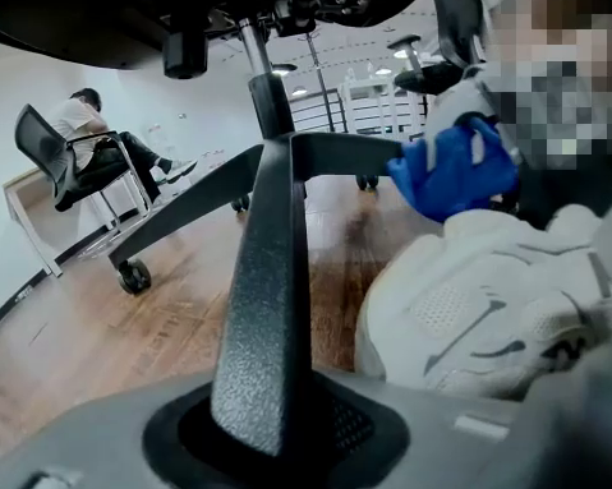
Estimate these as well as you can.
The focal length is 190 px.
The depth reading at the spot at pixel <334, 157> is 22.5 cm.
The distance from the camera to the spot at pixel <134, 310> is 23.1 cm.
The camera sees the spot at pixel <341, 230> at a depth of 33.8 cm.
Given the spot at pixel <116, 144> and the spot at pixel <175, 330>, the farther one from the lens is the spot at pixel <116, 144>.
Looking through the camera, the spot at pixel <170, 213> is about 22.9 cm away.
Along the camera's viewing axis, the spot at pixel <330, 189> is 58.2 cm out.
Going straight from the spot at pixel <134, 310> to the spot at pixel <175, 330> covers 12.9 cm.
